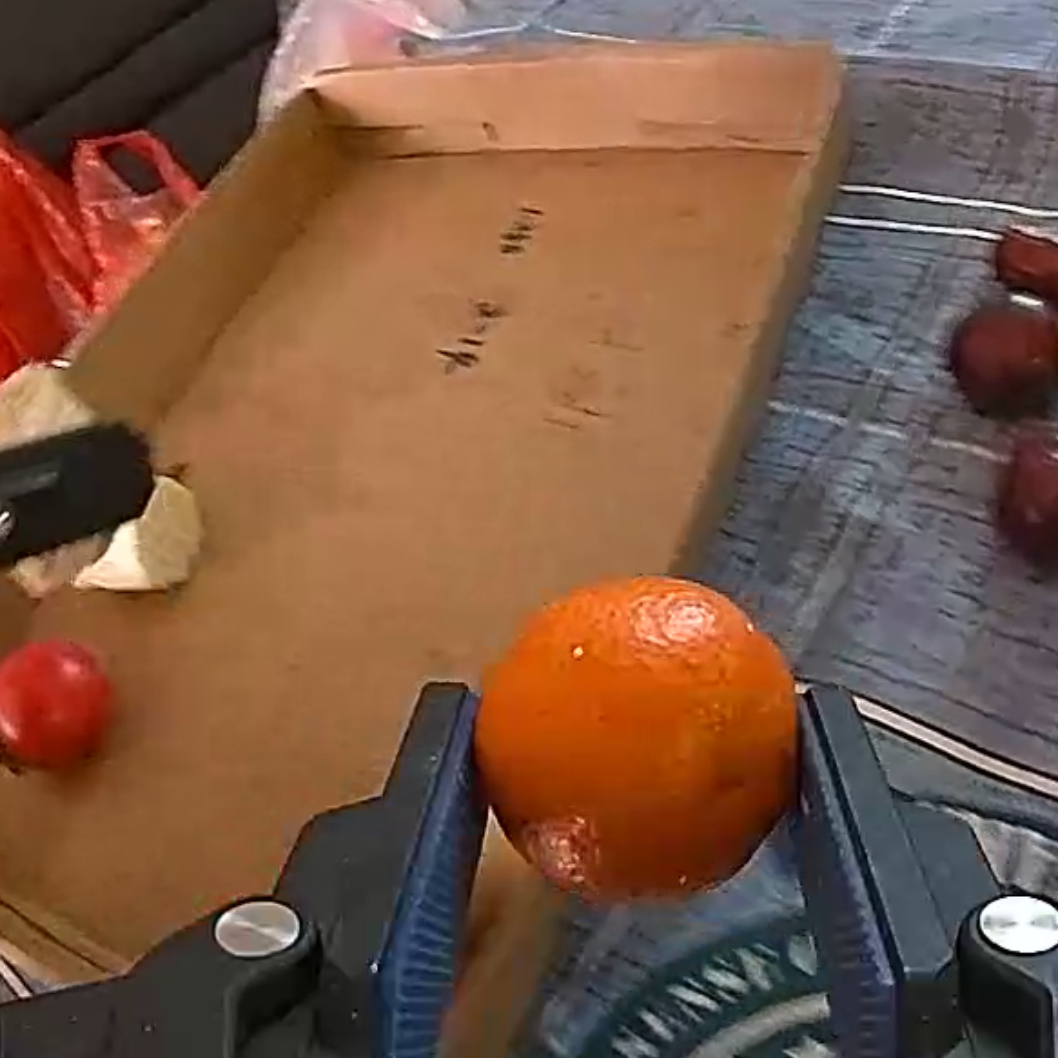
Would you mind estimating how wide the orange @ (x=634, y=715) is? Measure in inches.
1.3 inches or so.

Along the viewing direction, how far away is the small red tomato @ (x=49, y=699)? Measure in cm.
Roughly 24.0 centimeters.

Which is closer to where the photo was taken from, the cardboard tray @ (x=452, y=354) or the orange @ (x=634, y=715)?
The nearer one is the orange.

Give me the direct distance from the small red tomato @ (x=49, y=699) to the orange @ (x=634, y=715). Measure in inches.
That's roughly 7.9 inches.

